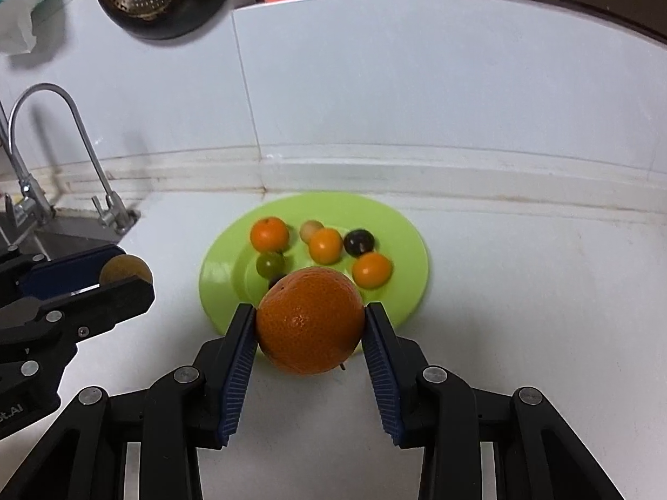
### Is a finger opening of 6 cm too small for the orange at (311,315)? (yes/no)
No

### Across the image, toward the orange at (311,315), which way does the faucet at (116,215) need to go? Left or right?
Right

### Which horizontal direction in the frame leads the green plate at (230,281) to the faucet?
Left

